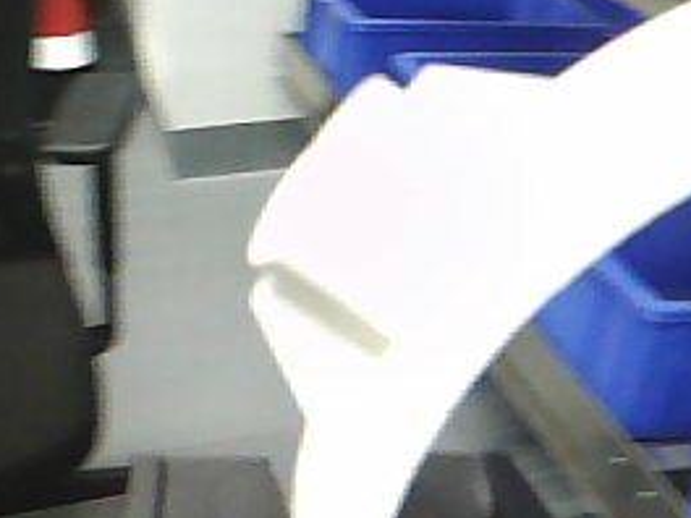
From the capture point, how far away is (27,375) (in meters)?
1.338

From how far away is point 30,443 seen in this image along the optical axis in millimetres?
1251

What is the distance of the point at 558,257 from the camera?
9.8 centimetres

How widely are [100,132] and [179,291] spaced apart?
3.555 feet

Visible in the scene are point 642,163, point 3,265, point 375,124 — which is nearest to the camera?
point 642,163

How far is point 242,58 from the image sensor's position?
2.462 meters

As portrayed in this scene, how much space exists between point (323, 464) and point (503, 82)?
0.131 feet

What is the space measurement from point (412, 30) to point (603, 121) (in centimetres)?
188.0

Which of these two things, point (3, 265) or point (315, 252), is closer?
point (315, 252)

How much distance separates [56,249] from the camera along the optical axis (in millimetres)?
1563

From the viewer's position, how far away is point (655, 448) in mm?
1315

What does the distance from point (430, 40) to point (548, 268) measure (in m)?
1.884

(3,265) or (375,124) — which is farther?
(3,265)

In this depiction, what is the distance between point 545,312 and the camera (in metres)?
1.463

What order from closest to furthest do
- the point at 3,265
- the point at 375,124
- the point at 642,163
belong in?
the point at 642,163 < the point at 375,124 < the point at 3,265

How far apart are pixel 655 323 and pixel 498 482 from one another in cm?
119.0

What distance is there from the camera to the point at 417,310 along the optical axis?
10.5 cm

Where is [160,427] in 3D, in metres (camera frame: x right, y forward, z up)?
(-0.291, 2.056, -0.267)

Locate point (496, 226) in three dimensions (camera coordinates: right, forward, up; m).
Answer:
(0.012, 0.102, 0.003)

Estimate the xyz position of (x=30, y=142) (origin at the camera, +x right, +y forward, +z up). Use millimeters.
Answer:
(-367, 1496, 136)

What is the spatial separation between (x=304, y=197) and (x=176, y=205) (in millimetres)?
2642

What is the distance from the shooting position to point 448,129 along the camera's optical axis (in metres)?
0.115
